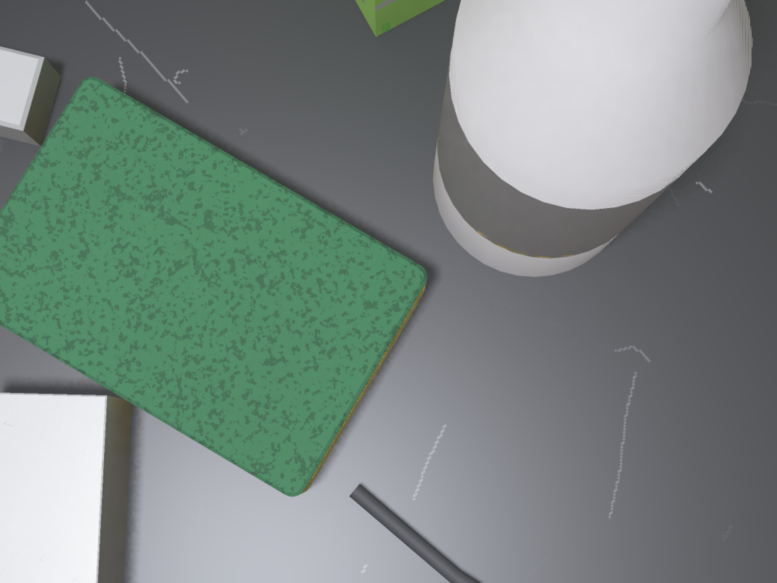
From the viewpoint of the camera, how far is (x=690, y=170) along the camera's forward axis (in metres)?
0.414

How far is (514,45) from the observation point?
25.3cm

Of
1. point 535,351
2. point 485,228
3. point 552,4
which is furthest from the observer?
point 535,351

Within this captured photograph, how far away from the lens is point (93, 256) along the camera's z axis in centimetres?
37.9

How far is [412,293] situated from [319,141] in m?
0.065

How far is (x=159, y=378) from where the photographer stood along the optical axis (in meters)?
0.376

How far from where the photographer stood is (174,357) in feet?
1.234

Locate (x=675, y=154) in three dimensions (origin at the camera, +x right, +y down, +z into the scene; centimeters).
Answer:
(5.6, -2.7, 26.7)

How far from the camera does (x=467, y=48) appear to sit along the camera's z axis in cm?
27.1

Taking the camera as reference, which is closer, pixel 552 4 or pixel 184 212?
pixel 552 4

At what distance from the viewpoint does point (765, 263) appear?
41.1 centimetres

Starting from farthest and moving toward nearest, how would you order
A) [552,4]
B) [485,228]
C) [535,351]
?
[535,351]
[485,228]
[552,4]

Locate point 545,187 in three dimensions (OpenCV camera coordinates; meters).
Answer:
(0.032, -0.021, 0.284)

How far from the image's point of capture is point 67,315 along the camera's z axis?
0.378m

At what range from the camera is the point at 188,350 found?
0.376m

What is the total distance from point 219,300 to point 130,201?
37 mm

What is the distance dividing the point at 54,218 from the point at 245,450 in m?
0.083

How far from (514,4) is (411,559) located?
200mm

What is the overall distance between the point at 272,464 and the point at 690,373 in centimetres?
12.8

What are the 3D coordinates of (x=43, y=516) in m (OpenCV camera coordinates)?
(-0.092, 0.060, 0.365)

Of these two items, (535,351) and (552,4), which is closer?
(552,4)

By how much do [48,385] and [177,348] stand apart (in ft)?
0.176
